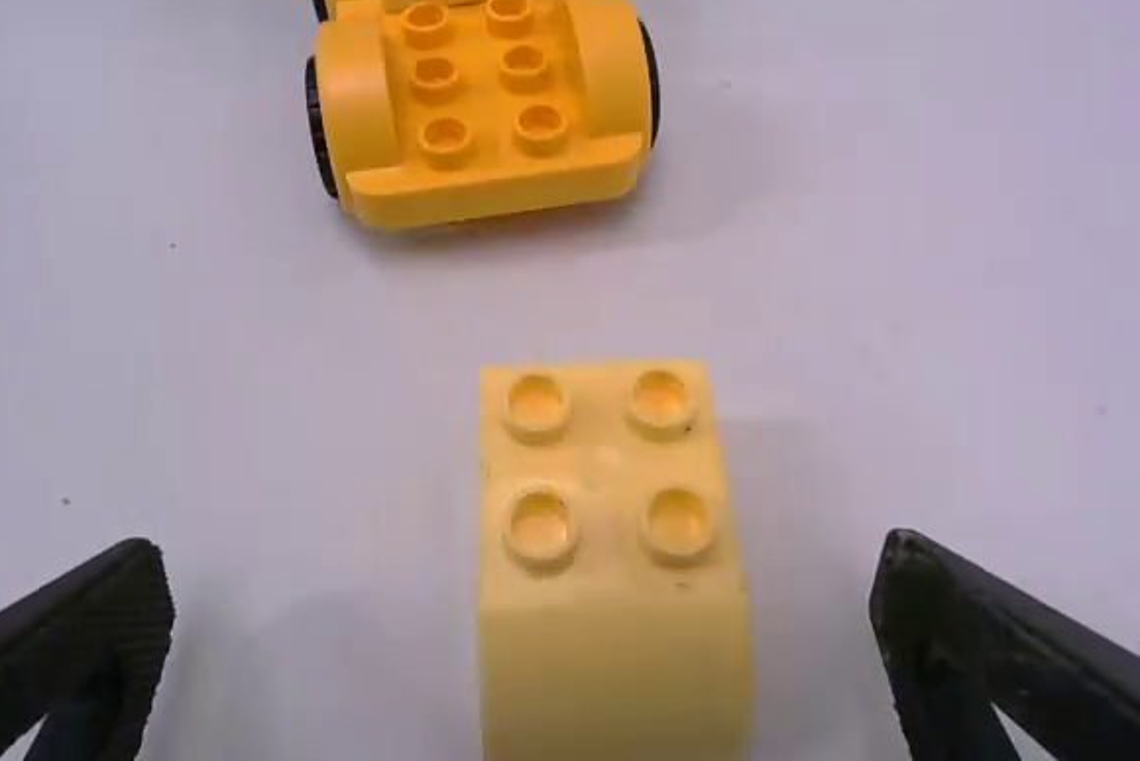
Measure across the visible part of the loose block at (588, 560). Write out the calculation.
True size ≈ 3.0 cm
Edge pixels: (480, 560), (740, 560)
Apparent size = 740 − 480 = 260 px
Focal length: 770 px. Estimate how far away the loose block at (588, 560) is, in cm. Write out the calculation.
Distance = focal length × true size ÷ apparent size = 770 × 3.0 ÷ 260 = 8.9 cm
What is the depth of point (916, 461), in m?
0.122
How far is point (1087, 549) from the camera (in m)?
0.113
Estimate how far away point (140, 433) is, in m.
0.127
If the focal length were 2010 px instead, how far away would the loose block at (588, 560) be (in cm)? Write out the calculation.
Distance = focal length × true size ÷ apparent size = 2010 × 3.0 ÷ 260 = 23.2 cm
